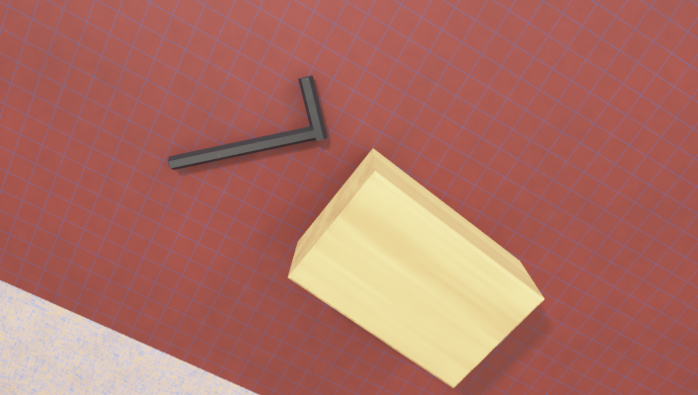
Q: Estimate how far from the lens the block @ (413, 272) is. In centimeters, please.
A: around 18.6 cm
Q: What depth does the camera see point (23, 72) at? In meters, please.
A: around 0.201 m
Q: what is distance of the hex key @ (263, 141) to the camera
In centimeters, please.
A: around 20.2 cm
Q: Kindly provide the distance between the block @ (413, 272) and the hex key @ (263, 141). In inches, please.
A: around 3.0 in
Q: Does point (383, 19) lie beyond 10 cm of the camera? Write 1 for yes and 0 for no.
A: 1
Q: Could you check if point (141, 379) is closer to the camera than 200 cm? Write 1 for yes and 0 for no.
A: 1
